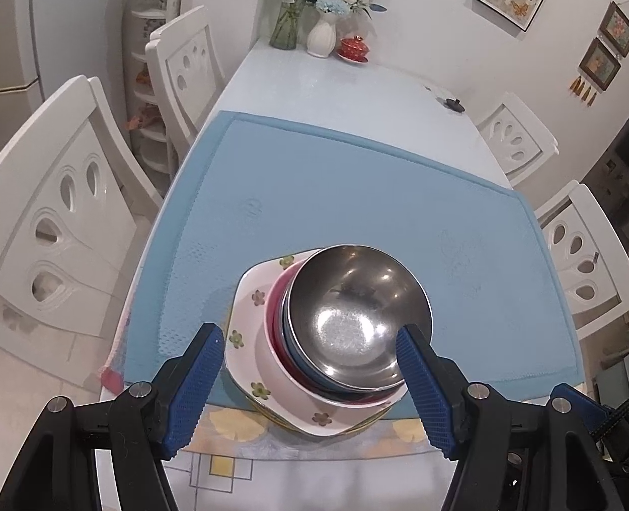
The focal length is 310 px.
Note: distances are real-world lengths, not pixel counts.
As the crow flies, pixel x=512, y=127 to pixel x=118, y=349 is 116.6 cm.
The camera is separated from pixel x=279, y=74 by 69.9 cm.
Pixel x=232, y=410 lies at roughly 25.9 cm from the camera.
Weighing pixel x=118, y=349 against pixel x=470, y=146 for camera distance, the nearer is pixel x=118, y=349.
